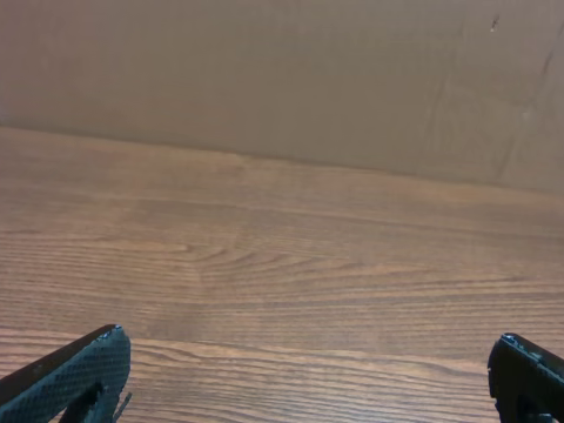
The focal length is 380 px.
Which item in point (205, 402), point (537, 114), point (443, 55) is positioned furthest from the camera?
point (537, 114)

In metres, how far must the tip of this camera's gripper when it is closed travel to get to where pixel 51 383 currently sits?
0.05

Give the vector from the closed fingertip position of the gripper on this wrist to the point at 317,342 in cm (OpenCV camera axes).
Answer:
(2.2, 7.3, 21.4)

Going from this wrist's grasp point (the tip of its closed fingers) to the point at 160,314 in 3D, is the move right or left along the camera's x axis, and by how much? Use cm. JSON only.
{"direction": "left", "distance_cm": 10.7}

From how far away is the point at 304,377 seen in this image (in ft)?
0.92

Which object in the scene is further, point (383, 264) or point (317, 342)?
point (383, 264)

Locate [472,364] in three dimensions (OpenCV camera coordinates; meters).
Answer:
(0.158, 0.127, 0.300)

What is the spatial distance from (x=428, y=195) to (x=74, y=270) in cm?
46.5

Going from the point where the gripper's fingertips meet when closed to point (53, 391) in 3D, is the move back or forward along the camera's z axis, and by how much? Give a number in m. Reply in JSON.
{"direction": "back", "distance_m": 0.023}

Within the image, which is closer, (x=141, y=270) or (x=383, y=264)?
(x=141, y=270)

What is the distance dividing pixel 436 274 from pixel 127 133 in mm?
503

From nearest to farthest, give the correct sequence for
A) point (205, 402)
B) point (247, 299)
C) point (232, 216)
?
point (205, 402), point (247, 299), point (232, 216)

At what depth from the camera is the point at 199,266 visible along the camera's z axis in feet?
1.24

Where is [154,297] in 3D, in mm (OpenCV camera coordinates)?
(-109, 74, 338)

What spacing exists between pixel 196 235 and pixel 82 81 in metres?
0.33

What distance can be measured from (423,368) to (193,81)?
483 mm

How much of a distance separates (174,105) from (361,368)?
1.537ft

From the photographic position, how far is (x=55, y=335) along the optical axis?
297 millimetres

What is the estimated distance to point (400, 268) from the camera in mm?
404

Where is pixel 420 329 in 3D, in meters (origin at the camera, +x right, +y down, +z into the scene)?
(0.123, 0.106, 0.330)

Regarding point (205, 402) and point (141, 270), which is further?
point (141, 270)

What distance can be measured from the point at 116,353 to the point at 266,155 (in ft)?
1.80

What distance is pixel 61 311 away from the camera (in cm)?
31.6

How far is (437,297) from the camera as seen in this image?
1.208 feet

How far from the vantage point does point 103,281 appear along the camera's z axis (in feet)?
1.15

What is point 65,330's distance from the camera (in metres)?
0.30

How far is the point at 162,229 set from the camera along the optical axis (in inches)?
16.73
